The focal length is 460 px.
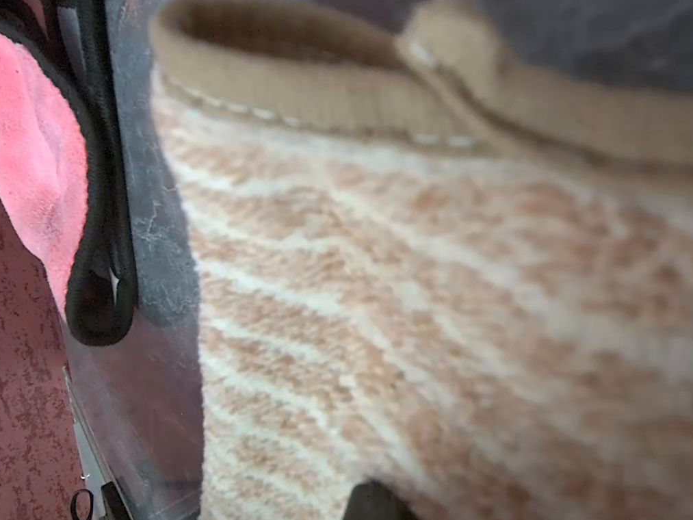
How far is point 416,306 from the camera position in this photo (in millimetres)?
73

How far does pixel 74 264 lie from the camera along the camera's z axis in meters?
0.229

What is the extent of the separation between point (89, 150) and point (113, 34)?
49 mm

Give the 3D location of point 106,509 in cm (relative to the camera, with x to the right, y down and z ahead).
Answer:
(-23.2, 22.6, 47.0)

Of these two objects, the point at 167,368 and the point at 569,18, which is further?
the point at 167,368

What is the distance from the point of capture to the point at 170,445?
26.1cm

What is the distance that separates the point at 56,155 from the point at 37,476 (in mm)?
598

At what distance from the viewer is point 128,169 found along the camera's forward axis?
21.9 centimetres

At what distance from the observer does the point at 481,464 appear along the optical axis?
0.071m

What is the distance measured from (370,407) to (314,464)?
0.023m

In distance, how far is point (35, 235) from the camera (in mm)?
291

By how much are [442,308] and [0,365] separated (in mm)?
697

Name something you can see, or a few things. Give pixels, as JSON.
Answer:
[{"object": "dishcloth", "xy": [473, 285]}]

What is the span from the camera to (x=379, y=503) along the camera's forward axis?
0.272ft

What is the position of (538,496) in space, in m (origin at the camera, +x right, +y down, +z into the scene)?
(0.029, 0.032, 0.067)

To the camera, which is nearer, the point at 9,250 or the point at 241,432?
the point at 241,432

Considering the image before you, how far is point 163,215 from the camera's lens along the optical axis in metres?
0.192

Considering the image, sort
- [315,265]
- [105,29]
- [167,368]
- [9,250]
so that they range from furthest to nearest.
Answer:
1. [9,250]
2. [167,368]
3. [105,29]
4. [315,265]
